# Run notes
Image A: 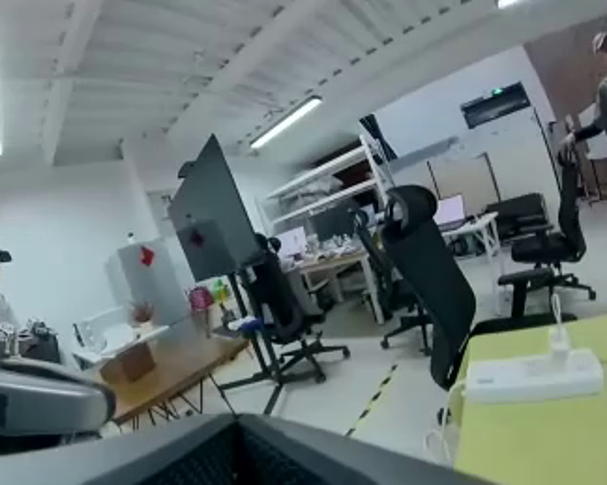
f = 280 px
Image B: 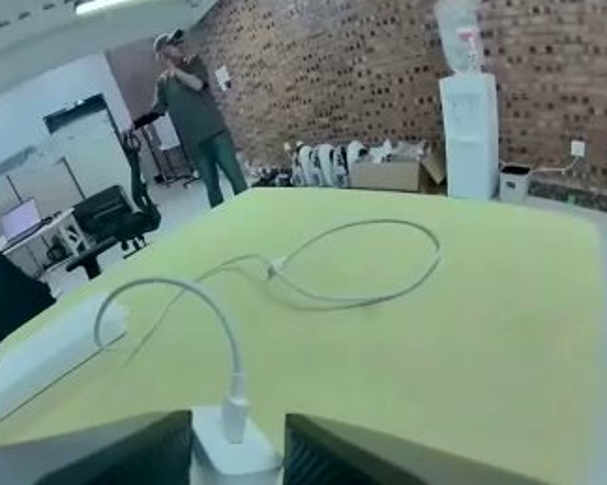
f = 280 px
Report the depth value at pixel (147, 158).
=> 5.86 m.
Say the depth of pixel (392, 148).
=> 2.48 m.
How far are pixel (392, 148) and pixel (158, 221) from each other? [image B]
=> 2.11 m.
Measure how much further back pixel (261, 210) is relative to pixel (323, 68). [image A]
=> 1.15 m.
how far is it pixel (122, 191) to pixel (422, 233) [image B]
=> 4.13 m.
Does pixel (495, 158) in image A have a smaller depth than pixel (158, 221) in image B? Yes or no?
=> No.
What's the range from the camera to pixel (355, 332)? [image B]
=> 0.21 m.
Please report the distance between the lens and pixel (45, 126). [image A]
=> 1.88 m.
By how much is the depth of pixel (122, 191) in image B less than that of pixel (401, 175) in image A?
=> 1.37 m.
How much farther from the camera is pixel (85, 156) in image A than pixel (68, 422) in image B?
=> 2.42 m.
